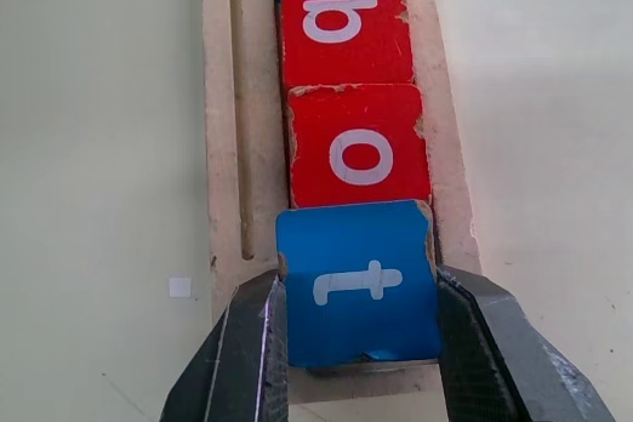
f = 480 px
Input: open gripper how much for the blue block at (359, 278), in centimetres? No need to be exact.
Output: 3 centimetres, roughly.
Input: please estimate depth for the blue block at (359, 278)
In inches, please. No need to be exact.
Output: Somewhere near 4 inches.
